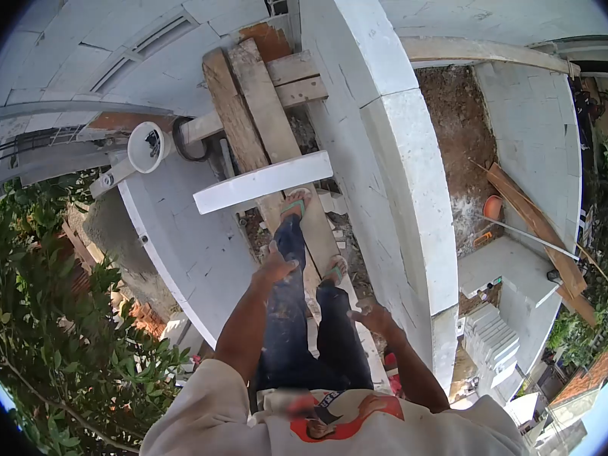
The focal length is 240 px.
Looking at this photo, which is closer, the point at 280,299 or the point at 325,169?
the point at 280,299

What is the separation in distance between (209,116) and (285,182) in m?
0.64

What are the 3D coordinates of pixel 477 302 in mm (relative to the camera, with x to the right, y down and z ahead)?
(3363, 1468, 3496)

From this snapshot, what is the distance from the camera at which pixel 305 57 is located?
92.2cm

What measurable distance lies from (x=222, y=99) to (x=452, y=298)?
1212mm

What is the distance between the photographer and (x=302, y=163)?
85.7cm

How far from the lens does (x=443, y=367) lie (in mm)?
674

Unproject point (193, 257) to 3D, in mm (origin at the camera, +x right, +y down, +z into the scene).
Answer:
(-945, 250, 1843)

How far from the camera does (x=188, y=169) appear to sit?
1869mm

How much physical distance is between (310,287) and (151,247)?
1.13 metres

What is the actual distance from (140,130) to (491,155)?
4097 mm

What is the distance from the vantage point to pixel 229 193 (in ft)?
2.98

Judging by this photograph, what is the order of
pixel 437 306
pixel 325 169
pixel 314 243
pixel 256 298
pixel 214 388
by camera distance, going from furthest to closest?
pixel 314 243
pixel 325 169
pixel 437 306
pixel 256 298
pixel 214 388

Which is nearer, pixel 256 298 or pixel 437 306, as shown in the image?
pixel 256 298

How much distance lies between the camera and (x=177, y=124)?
1.05 m

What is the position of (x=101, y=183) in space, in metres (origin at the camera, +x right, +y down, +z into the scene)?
(-1.381, -0.293, 1.126)

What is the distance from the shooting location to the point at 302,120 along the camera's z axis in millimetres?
2847

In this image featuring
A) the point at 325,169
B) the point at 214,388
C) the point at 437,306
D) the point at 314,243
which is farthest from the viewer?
the point at 314,243

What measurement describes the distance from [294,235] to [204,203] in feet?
1.34

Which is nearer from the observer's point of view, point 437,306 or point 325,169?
point 437,306

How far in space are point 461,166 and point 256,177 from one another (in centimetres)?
300.1

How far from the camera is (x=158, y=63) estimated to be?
0.76m

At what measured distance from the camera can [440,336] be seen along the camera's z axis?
60.4cm
